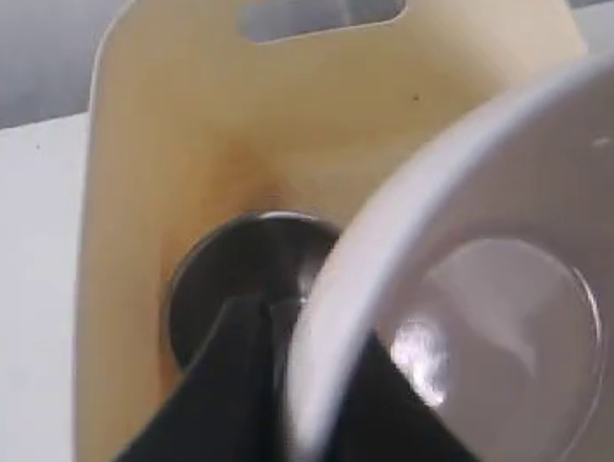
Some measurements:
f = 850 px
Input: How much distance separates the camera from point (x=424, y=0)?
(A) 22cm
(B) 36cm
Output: B
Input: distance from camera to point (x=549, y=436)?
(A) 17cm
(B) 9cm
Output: A
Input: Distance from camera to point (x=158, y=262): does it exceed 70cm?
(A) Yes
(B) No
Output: B
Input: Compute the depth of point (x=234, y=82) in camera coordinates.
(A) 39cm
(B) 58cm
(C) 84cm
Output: A
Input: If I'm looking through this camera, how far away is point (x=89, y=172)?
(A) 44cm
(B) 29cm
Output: B
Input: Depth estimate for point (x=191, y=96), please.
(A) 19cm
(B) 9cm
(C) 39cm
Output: C
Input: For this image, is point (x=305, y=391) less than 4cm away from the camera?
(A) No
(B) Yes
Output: A
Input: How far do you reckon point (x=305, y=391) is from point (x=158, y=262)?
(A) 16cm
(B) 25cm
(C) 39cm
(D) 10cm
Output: B
